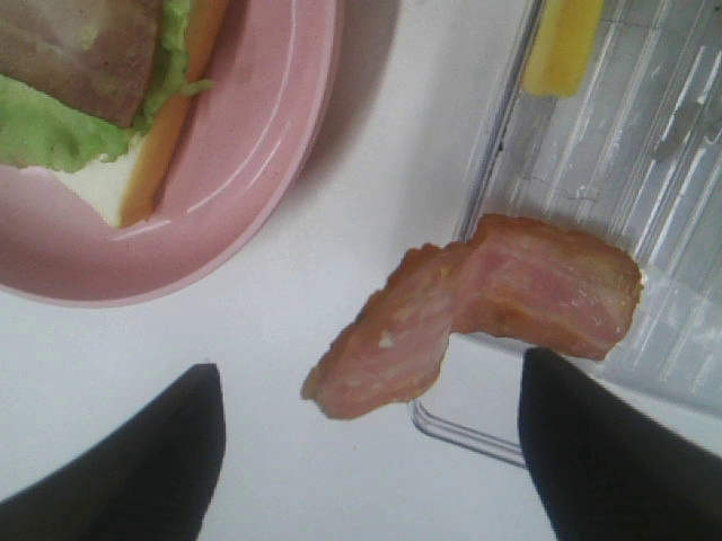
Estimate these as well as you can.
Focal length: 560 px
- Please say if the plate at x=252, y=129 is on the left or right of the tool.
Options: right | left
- left
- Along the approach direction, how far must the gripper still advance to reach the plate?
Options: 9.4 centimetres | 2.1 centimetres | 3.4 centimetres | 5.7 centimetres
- 9.4 centimetres
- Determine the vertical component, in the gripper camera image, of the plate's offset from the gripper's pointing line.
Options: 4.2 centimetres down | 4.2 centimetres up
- 4.2 centimetres up
